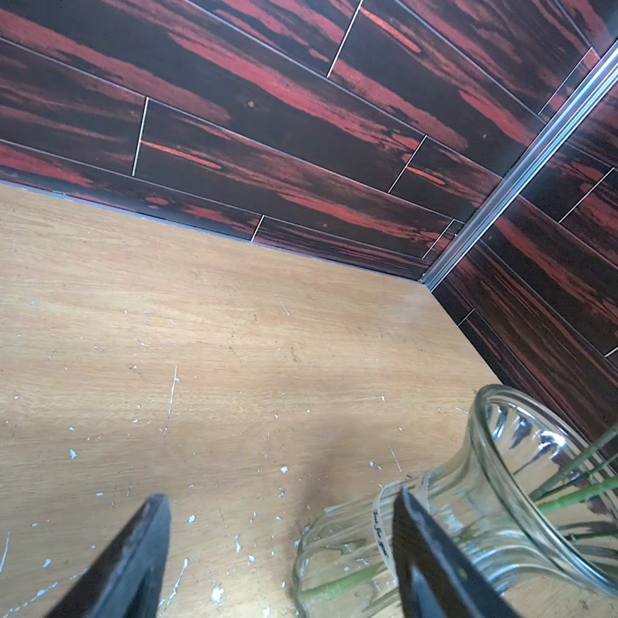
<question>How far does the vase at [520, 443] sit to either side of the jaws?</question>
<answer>Right by 143 millimetres</answer>
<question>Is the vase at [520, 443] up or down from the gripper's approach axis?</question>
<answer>Down</answer>
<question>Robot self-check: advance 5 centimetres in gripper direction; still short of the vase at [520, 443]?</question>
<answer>Yes</answer>
